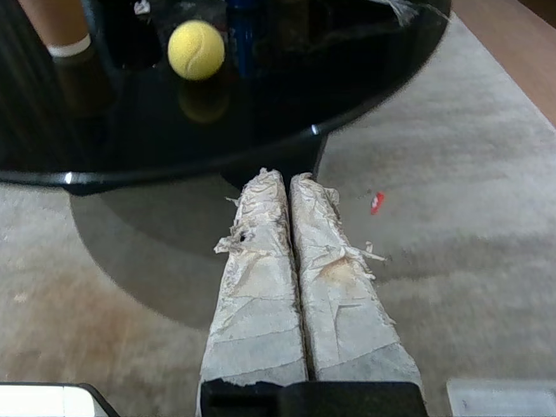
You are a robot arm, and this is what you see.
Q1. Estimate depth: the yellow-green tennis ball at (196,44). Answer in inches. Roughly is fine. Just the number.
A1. 18

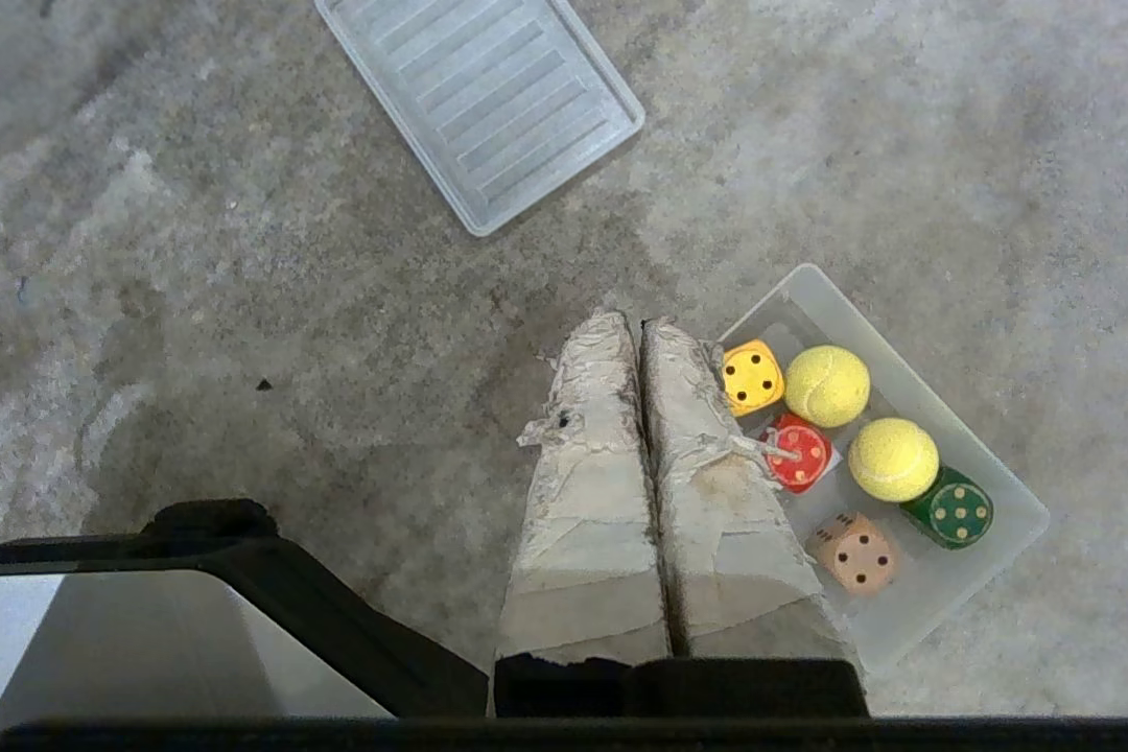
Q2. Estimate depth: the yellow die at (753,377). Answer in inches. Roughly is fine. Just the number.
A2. 20

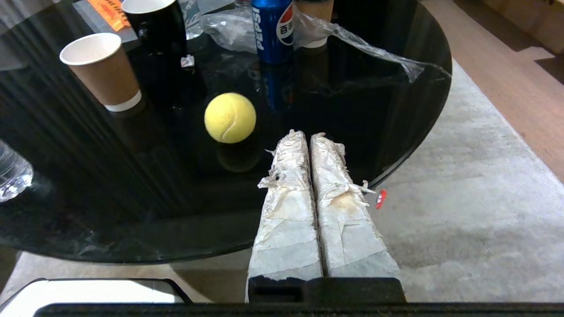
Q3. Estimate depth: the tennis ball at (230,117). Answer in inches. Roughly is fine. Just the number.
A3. 13

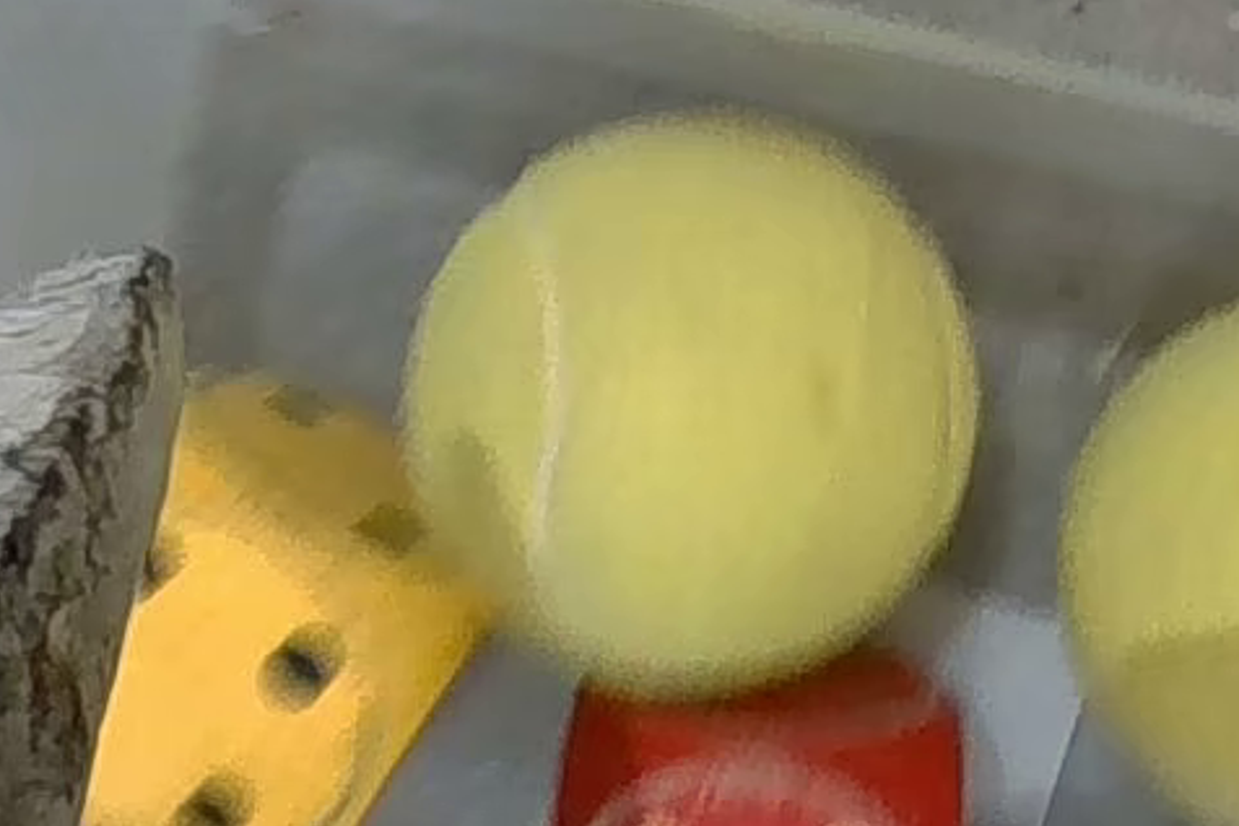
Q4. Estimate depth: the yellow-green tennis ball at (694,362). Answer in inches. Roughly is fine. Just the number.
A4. 7

